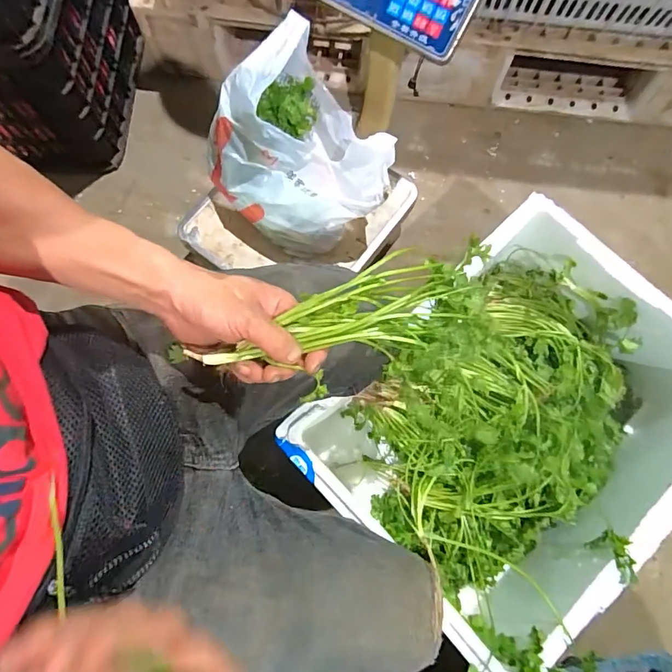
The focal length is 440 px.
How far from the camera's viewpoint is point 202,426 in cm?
41.9

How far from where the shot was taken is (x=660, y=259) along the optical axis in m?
0.871

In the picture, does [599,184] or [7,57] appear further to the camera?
[599,184]

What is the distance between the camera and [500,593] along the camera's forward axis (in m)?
0.664

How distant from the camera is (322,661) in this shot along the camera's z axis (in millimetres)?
374

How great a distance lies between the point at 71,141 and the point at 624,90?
1.107 m

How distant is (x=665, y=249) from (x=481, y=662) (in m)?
0.827

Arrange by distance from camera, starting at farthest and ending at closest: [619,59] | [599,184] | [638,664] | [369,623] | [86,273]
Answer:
[599,184] > [619,59] > [638,664] > [369,623] > [86,273]

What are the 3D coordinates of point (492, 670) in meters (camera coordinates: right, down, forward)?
(0.172, 0.368, 0.483)

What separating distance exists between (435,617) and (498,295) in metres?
0.508

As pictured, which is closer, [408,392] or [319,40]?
[408,392]

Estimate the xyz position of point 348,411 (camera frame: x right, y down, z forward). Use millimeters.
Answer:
(20, 125, 726)

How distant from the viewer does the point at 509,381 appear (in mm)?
677

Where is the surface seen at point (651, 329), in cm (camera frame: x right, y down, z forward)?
(45.3, -1.0, 62.9)

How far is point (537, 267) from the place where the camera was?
727mm

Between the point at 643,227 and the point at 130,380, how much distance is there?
3.215 ft

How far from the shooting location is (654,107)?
895 mm

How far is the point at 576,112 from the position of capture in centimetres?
93.2

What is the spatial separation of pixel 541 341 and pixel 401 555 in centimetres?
42.8

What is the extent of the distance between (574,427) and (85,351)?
598 mm

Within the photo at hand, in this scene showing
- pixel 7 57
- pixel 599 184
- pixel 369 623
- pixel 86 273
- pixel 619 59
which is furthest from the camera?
pixel 599 184

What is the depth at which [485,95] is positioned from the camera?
3.004 ft

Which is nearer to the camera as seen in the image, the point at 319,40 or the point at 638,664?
the point at 638,664
